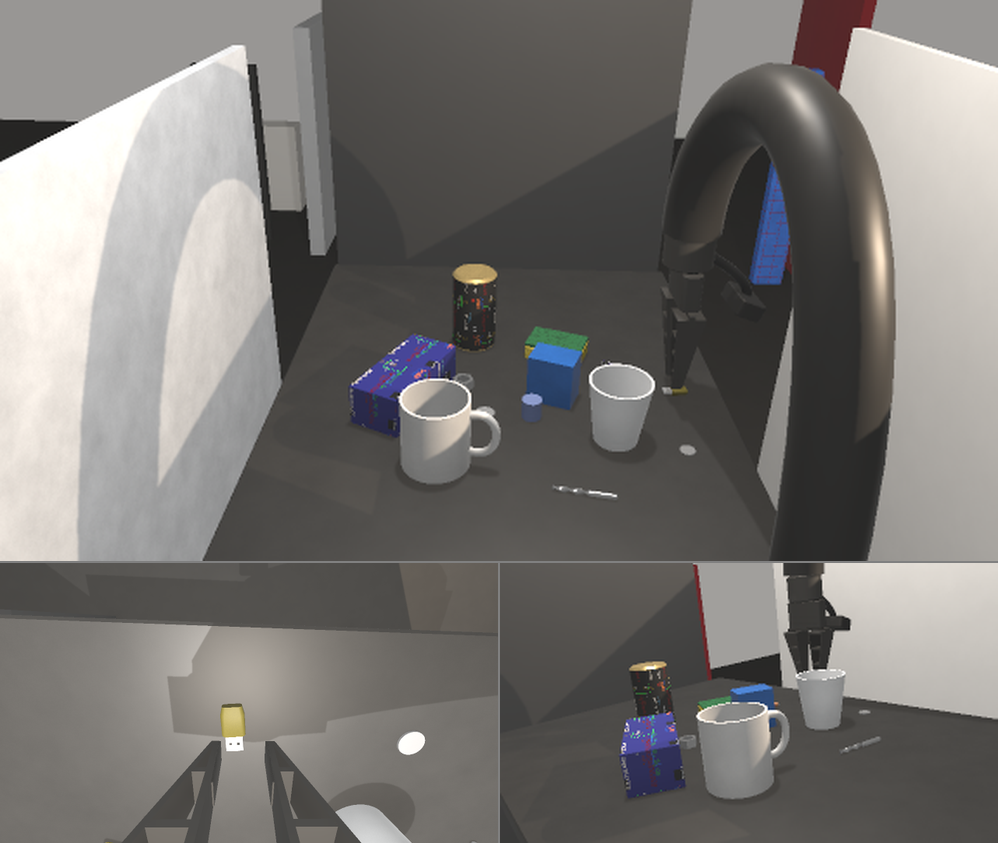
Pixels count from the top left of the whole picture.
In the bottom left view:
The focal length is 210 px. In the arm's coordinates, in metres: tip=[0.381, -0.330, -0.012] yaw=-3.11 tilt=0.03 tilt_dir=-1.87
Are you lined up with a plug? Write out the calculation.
Plug: pixel (233, 726)
Where the gripper would land: (243, 732)
Error right in the image ≈ -0.007 m
Error up in the image ≈ 0.009 m
Image right, in the arm's axes = (cos(yaw), sin(yaw)) = (cos(-3.11), sin(-3.11)) = (-1.000, -0.032)
Image up, in the arm's axes = (-sin(yaw), cos(yaw)) = (0.032, -1.000)
Move = error right × image right + error up × image up = -0.007 × (-1.000, -0.032) + 0.009 × (0.032, -1.000) = (0.007, -0.009) m
New position = tip + move = (0.381, -0.330) + (0.007, -0.009) = (0.388, -0.339) m
Length of the move = √(0.007² + (-0.009)²) = 0.011 m
Lined up (within 0.02 m)? 0.011 < 0.02, so yes
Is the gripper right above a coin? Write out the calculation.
Coin: pixel (411, 743)
Where the gripper would land: (243, 732)
Error right in the image ≈ 0.124 m
Error up in the image ≈ -0.008 m
Image right, in the arm's axes = (cos(yaw), sin(yaw)) = (cos(-3.11), sin(-3.11)) = (-1.000, -0.032)
Image up, in the arm's axes = (-sin(yaw), cos(yaw)) = (0.032, -1.000)
Move = error right × image right + error up × image up = 0.124 × (-1.000, -0.032) + (-0.008) × (0.032, -1.000) = (-0.124, 0.004) m
New position = tip + move = (0.381, -0.330) + (-0.124, 0.004) = (0.257, -0.326) m
Length of the move = √((-0.124)² + 0.004²) = 0.124 m
Lined up (within 0.02 m)? 0.124 ≥ 0.02, so no
